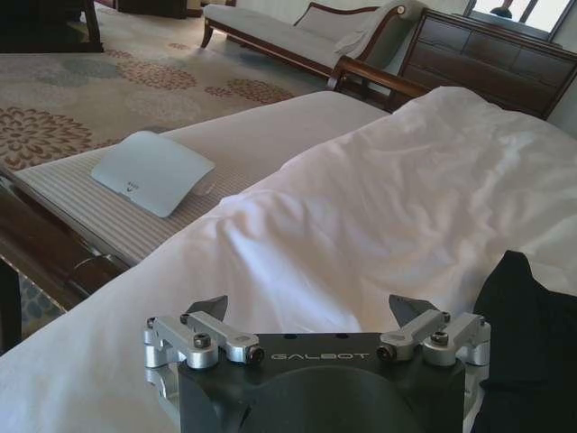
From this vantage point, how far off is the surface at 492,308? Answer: 0.333 meters.
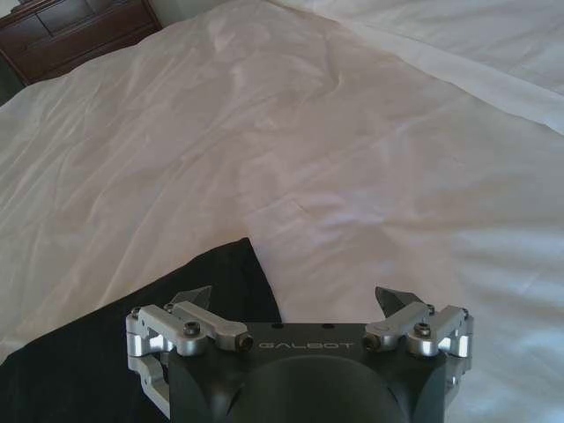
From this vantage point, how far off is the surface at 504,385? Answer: 0.214 meters.
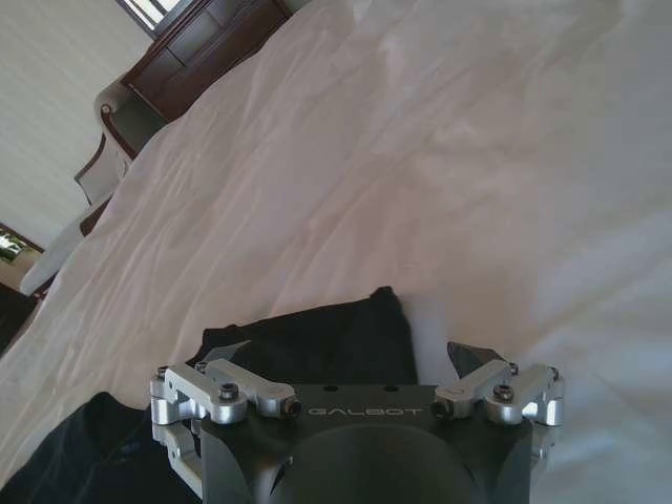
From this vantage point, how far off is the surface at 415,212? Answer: 0.293 meters.
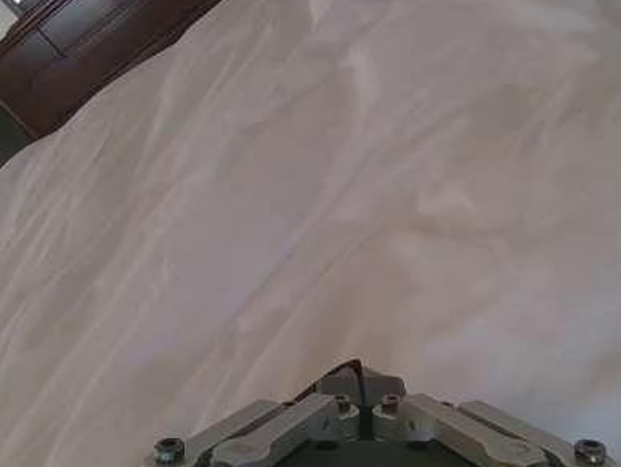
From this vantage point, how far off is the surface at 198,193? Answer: 0.555 meters.
